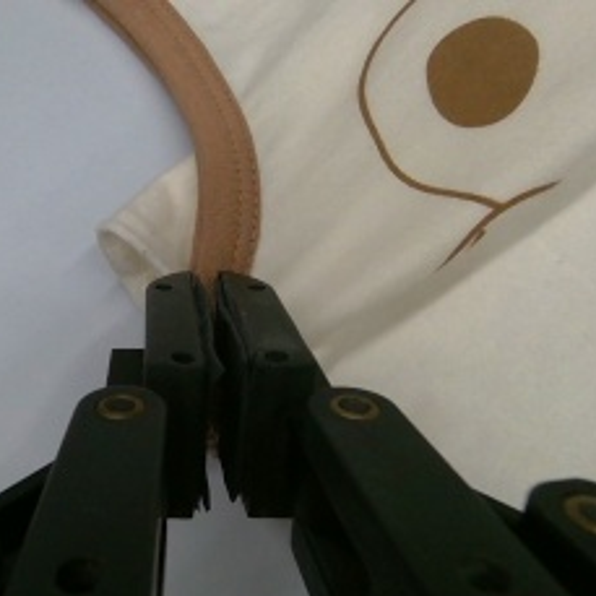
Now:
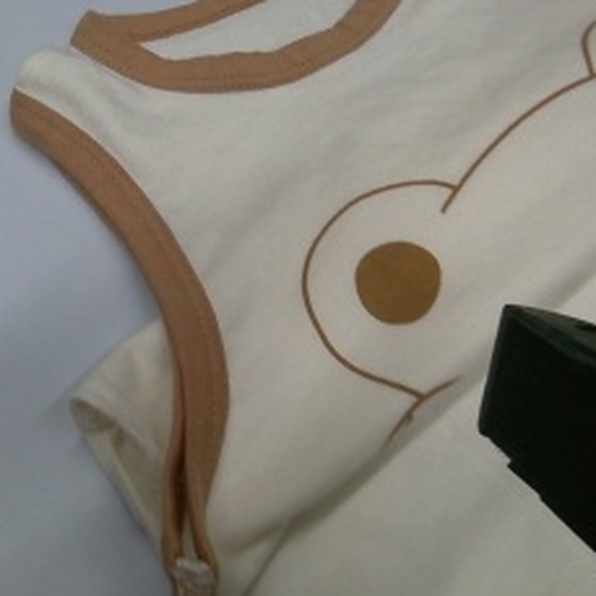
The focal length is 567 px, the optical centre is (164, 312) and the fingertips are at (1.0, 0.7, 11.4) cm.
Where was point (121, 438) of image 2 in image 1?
[153, 280]
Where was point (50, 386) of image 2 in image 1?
[84, 234]
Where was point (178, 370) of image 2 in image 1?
[200, 201]
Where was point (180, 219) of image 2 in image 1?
[218, 37]
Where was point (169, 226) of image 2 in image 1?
[205, 45]
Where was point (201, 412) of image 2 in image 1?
[222, 246]
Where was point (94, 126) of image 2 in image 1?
out of view
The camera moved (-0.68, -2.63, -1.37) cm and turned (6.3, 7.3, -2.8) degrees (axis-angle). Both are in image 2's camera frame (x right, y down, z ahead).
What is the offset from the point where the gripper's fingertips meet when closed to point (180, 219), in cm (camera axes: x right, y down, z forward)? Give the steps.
In image 1: (218, 37)
Lens distortion: small
Without the rotation = (218, 37) rotated by (-6.3, -7.3, 2.8) degrees = (156, 113)
Disparity in y = 113 - 219 = -106 px
Pixels from centre = 113 - 312 = -199 px
Depth = (focal length × move down - pixels from centre × move ahead) / disparity = (567 × (-2.63) - (-199) × (-1.37)) / (-106) = (-1491.21 - 272.63) / (-106) = -1763.84 / (-106) = 16.6 cm
Right of the camera = (x - centre x) × depth / focal length = (180 - 164) × 16.6 / 567 = 0.5 cm
Down from the camera = (y - centre y) × depth / focal length = (219 - 312) × 16.6 / 567 = -2.7 cm
Offset = (right, down, depth) - fingertips = (0.5, -2.7, 16.6) - (1.0, 0.7, 11.4) = (-0.5, -3.4, 5.2) cm
Between the fingers? no
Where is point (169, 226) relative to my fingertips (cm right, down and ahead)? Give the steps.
In image 1: (205, 45)
Lens distortion: small
Without the rotation = (205, 45) rotated by (-6.3, -7.3, 2.8) degrees = (143, 119)
Disparity in y = 119 - 226 = -107 px
Pixels from centre = 119 - 312 = -193 px
Depth = (focal length × move down - pixels from centre × move ahead) / disparity = (567 × (-2.63) - (-193) × (-1.37)) / (-107) = (-1491.21 - 264.41) / (-107) = -1755.62 / (-107) = 16.4 cm
Right of the camera = (x - centre x) × depth / focal length = (169 - 164) × 16.4 / 567 = 0.1 cm
Down from the camera = (y - centre y) × depth / focal length = (226 - 312) × 16.4 / 567 = -2.5 cm
Offset = (right, down, depth) - fingertips = (0.1, -2.5, 16.4) - (1.0, 0.7, 11.4) = (-0.9, -3.2, 5.0) cm
Between the fingers? no
